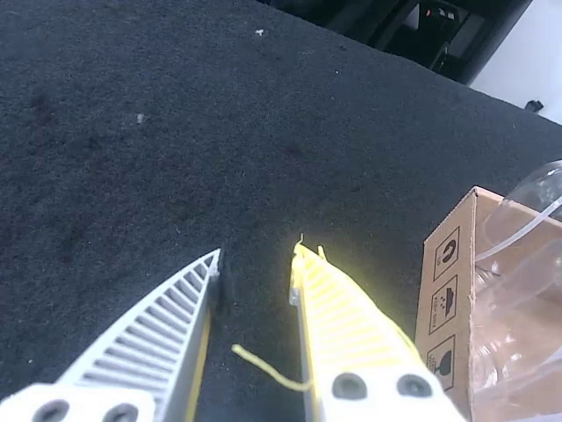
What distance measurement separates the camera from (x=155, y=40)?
321mm

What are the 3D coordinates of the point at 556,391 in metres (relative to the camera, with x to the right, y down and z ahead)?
(0.148, 0.096, 0.204)

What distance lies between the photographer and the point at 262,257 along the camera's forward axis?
21.7cm

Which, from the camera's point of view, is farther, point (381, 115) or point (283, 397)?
point (381, 115)

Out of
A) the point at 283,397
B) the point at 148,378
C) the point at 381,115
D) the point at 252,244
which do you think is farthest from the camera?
the point at 381,115

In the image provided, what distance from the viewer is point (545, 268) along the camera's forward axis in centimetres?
21.7

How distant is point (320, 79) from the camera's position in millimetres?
339

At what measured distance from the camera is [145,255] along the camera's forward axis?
20.2cm

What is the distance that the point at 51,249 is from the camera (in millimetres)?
193

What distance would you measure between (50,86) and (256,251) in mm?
176

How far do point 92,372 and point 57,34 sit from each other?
0.29 metres

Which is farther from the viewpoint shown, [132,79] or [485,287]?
[132,79]

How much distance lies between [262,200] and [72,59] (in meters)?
0.17

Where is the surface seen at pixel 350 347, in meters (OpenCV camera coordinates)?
(0.018, 0.032, 0.090)

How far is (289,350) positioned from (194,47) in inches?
9.90

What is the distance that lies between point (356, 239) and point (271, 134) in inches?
3.78

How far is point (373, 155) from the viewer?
292 millimetres

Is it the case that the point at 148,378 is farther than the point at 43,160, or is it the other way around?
the point at 43,160

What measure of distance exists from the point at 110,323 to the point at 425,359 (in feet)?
0.48

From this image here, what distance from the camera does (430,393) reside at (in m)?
0.08

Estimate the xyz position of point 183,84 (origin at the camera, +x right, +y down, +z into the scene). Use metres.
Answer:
(-0.064, -0.089, 0.294)

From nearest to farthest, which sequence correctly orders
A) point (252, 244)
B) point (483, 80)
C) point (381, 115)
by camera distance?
point (252, 244) → point (381, 115) → point (483, 80)

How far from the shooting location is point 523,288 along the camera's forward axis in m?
0.23
